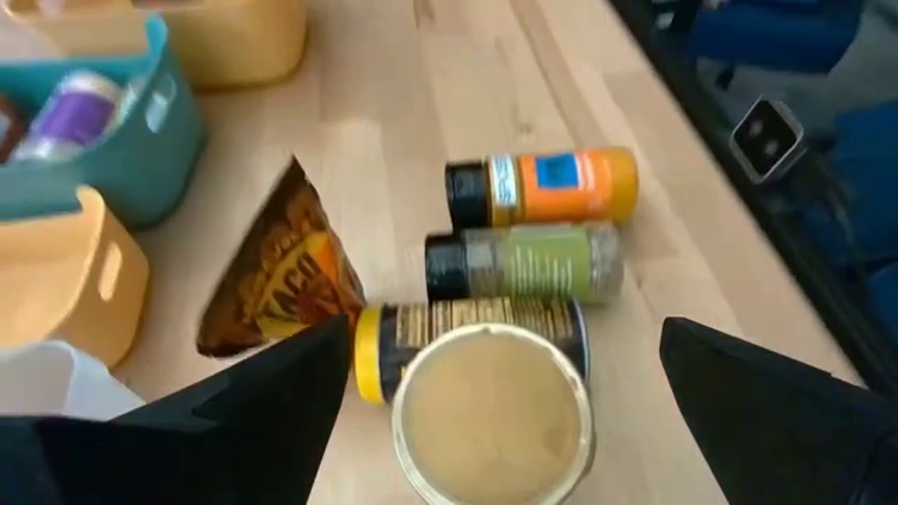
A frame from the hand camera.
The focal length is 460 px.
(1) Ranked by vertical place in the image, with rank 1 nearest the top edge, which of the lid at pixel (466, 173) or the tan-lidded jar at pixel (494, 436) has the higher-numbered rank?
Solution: the tan-lidded jar
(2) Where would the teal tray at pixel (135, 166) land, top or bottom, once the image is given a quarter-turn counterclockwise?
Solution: bottom
